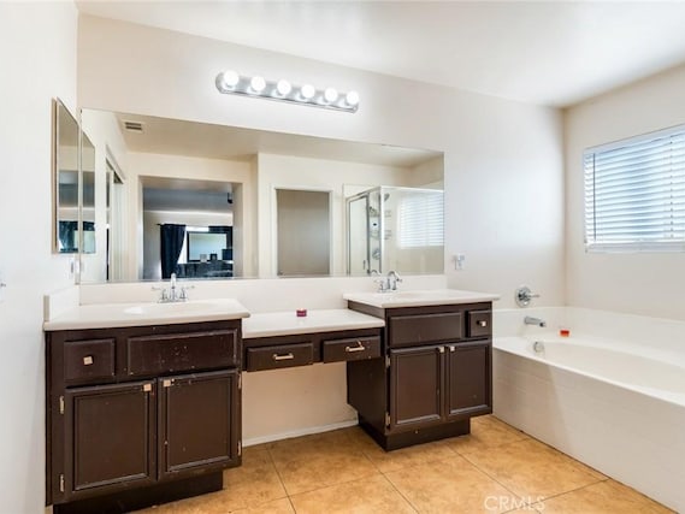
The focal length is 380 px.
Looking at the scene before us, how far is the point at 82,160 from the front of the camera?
74.6 inches

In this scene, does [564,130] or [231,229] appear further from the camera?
[564,130]

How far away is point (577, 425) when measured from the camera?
218 centimetres

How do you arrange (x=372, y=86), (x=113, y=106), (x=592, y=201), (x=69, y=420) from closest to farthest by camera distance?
1. (x=69, y=420)
2. (x=113, y=106)
3. (x=372, y=86)
4. (x=592, y=201)

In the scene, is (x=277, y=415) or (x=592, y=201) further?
(x=592, y=201)

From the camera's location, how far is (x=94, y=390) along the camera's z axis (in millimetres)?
1558

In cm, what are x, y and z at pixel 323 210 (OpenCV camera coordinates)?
(-13, -32, 255)

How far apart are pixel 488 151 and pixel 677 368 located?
1.96m

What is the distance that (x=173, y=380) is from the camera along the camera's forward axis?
1.68m

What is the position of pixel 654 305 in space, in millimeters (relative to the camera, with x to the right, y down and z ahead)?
(2245, 346, 2707)

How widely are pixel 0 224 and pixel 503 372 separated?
2831mm

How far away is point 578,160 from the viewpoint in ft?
10.6

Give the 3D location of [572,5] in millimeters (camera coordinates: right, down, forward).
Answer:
(1189, -1301, 1945)

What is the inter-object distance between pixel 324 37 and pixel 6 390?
7.29ft

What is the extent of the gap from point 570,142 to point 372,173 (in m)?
1.94

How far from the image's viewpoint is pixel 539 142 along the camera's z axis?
10.7ft

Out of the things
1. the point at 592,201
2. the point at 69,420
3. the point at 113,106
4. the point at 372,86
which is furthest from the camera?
the point at 592,201

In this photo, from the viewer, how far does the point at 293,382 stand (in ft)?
8.02

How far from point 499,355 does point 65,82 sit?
9.99 ft

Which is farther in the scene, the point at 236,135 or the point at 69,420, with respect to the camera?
the point at 236,135

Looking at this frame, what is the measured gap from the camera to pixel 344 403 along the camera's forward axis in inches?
102

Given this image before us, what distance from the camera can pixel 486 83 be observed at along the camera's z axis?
2.85 meters

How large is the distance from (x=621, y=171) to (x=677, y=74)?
69cm
